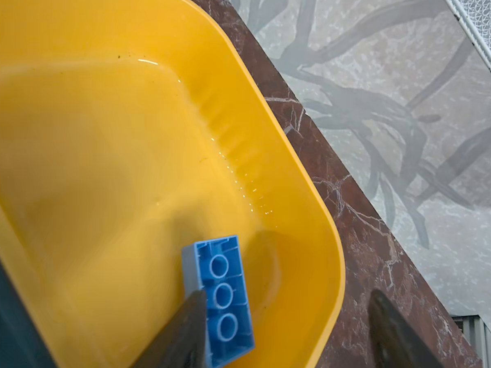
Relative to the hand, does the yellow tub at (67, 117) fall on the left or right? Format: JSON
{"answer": "left"}

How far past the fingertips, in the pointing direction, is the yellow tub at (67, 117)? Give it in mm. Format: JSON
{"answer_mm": 106}

